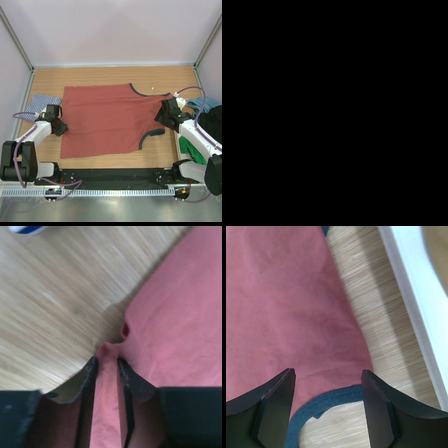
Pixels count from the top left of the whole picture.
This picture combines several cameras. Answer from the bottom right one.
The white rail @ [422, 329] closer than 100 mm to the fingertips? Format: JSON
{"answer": true}
